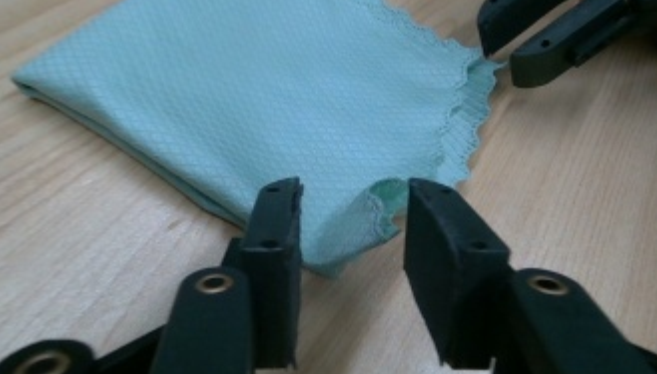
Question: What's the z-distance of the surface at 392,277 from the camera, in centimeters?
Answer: 12.8 cm

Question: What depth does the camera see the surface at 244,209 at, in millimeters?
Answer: 123 mm

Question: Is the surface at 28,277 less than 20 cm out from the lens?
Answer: yes

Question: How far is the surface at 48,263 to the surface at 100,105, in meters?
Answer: 0.049 m

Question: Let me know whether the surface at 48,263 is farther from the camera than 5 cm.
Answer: yes

